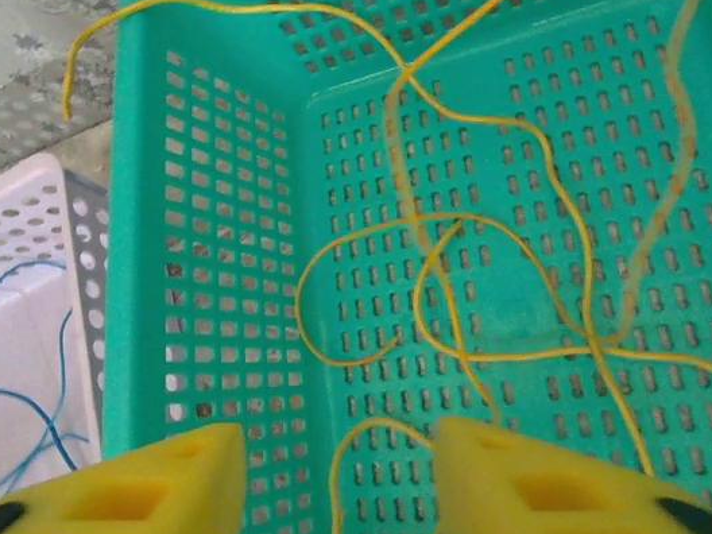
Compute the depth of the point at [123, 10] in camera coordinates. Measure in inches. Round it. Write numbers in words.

eight inches

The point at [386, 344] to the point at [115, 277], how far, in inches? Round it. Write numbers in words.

five inches

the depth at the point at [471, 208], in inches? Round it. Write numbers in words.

ten inches

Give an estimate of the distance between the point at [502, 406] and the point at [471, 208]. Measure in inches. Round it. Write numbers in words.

four inches

